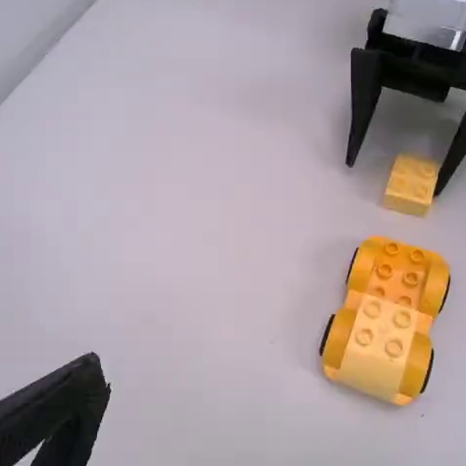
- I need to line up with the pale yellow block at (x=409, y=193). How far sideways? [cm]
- right: 8.2 cm
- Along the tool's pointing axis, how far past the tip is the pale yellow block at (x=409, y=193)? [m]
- approximately 0.180 m
